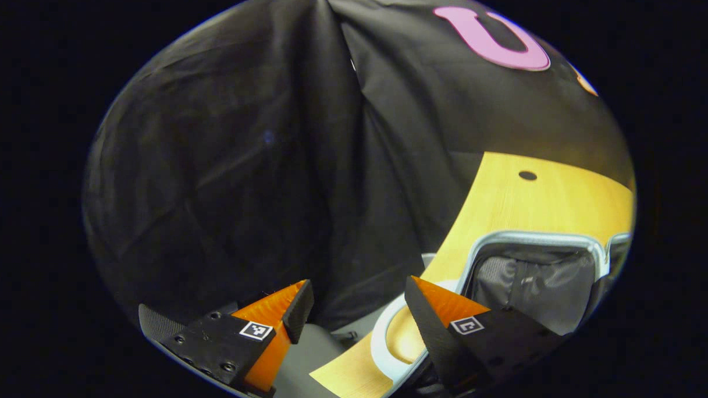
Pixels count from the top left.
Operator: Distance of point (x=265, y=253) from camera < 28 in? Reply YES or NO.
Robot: YES
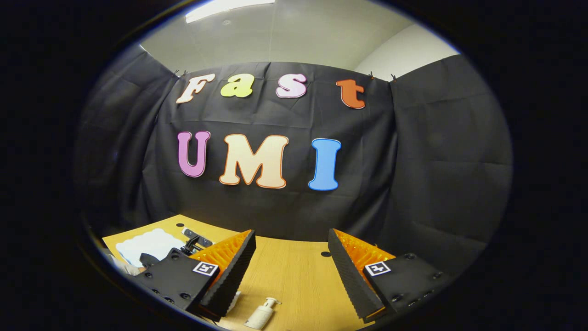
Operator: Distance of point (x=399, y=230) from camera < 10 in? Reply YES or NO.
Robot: NO
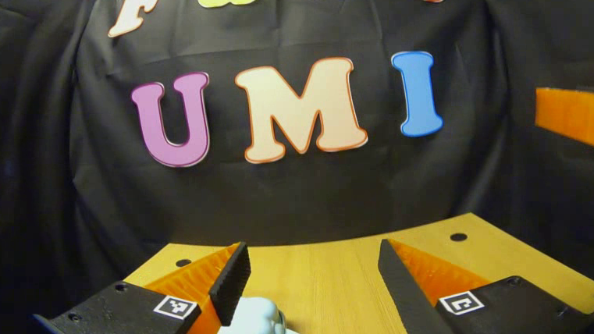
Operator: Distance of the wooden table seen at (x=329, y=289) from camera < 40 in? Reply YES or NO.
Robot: YES
